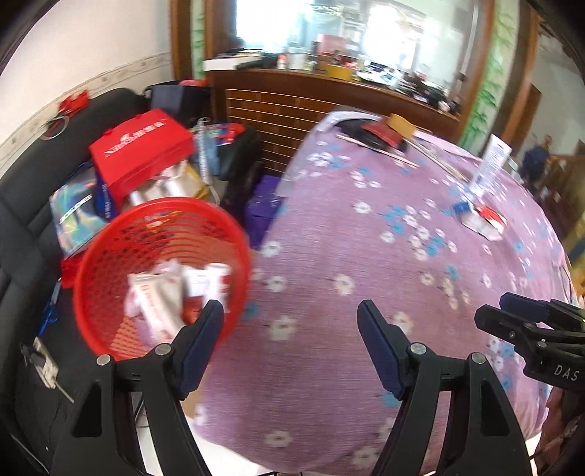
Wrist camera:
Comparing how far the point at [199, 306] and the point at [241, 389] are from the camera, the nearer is the point at [241, 389].
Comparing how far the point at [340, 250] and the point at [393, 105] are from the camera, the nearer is the point at [340, 250].
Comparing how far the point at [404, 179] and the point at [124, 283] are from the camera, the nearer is the point at [124, 283].
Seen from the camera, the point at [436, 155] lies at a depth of 49.2 centimeters.
